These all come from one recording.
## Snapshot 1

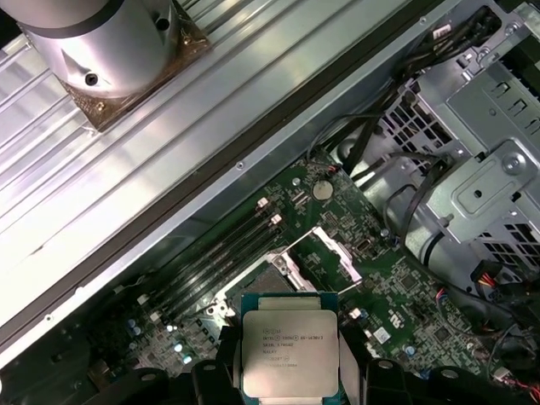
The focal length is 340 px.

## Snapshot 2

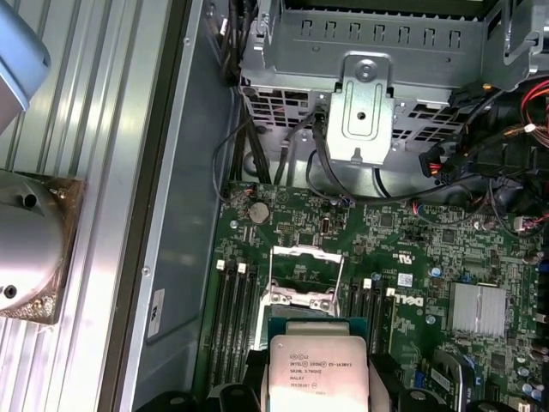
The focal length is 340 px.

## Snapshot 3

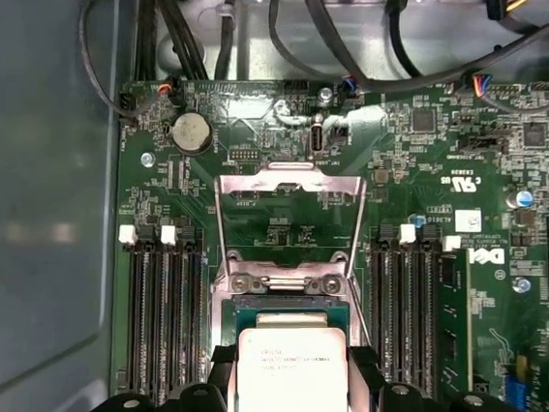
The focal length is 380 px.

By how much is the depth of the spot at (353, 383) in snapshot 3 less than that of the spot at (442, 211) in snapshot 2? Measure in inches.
7.3 inches
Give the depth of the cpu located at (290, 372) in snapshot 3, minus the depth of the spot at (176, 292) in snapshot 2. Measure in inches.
-4.3 inches
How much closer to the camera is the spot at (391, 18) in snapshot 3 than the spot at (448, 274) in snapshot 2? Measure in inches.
3.9 inches
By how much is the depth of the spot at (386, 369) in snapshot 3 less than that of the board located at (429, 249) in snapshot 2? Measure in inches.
5.0 inches
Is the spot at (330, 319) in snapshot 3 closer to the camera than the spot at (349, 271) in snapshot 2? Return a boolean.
True
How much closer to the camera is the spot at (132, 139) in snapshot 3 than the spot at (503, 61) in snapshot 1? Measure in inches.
2.2 inches
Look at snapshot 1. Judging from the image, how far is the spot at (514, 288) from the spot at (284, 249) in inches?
7.3 inches
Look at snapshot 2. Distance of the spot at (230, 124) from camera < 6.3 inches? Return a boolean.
False
